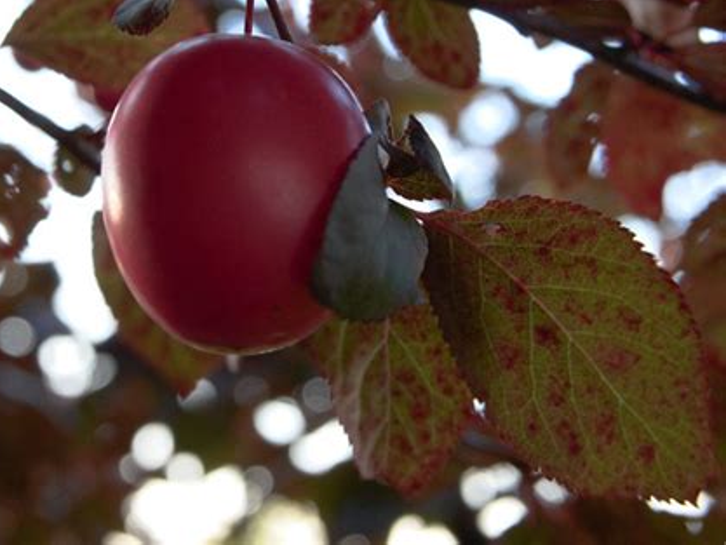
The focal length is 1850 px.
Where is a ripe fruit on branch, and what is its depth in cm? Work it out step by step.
Location: (228, 188)
Opposite edges: (208, 349), (246, 39)
Apparent span = sqrt((246 - 208)**2 + (349 - 39)**2) = 312 px
Physical span ~ 3.9 cm
Distance from the camera = focal length * physical span / apparent span = 1850 * 3.9 / 312 = 23.1 cm
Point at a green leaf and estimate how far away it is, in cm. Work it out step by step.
Location: (575, 347)
Opposite edges: (467, 215), (693, 497)
Apparent span = sqrt((693 - 467)**2 + (497 - 215)**2) = 361 px
Physical span ~ 5.0 cm
Distance from the camera = focal length * physical span / apparent span = 1850 * 5.0 / 361 = 25.6 cm
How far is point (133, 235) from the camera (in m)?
0.233
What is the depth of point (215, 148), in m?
0.228
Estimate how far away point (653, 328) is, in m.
0.253
